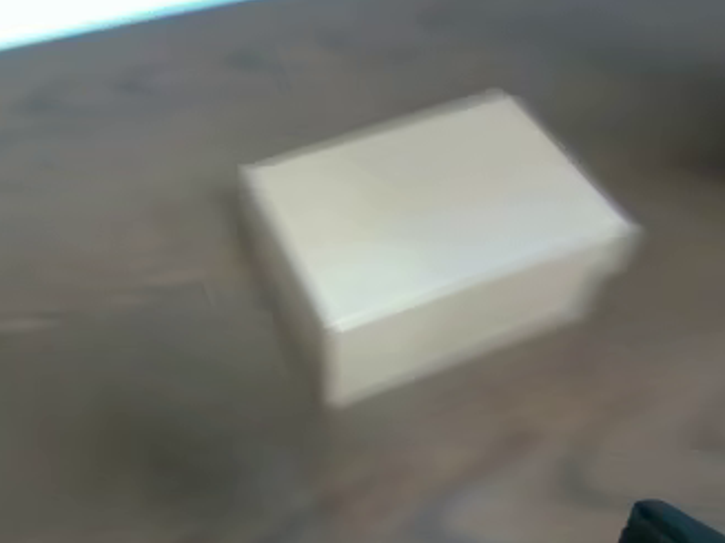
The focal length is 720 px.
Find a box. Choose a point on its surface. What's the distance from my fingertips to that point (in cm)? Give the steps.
Where the fingertips would meet: at (270, 537), depth ≈ 9.5 cm
Box: at (442, 240), depth ≈ 42.1 cm
Ahead = object depth - fingertip depth = 42.1 - 9.5 = 32.6 cm
Right of the fingertips ≈ 9.7 cm
Down from the fingertips ≈ -5.8 cm
Straight-line distance = √(ahead² + right² + down²) = √(32.6² + 9.7² + (-5.8)²) = 34.5 cm
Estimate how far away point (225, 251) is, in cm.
55.3
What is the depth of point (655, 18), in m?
0.697
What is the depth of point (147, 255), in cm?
55.3
